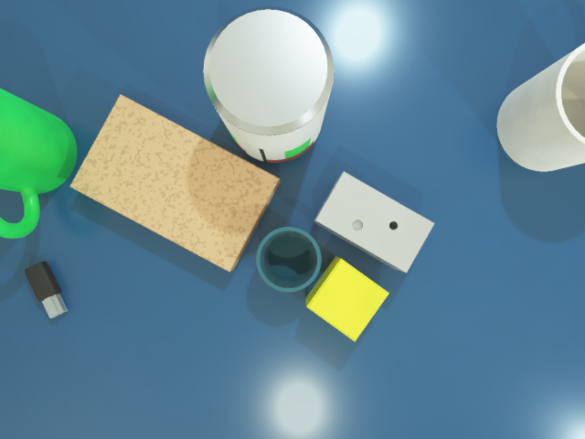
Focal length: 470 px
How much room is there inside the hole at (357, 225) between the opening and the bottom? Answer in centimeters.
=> Around 0.4 cm
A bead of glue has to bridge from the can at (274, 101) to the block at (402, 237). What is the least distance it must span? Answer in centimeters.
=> Around 3.2 cm
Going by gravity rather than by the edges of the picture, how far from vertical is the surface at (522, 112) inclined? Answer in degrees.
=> Around 0 deg
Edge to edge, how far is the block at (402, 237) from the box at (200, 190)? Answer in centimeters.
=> Around 3.7 cm
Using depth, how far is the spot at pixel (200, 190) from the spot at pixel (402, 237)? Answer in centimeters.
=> Around 14.9 cm
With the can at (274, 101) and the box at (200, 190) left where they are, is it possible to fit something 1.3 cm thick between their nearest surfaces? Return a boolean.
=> False
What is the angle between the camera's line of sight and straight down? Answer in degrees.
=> Around 2 deg
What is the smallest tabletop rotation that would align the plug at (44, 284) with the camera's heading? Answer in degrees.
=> Around 28 deg
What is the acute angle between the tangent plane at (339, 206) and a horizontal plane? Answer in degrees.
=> Around 0 deg
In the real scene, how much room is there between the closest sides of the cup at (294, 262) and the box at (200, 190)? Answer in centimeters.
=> Around 1.3 cm
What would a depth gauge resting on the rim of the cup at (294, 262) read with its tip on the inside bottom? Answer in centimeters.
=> Around 3.8 cm
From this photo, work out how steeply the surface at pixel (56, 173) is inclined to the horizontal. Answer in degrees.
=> Around 90 deg
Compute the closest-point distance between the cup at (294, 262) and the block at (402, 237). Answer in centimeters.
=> Around 1.0 cm
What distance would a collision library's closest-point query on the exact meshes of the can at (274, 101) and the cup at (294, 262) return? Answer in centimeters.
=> Around 5.1 cm
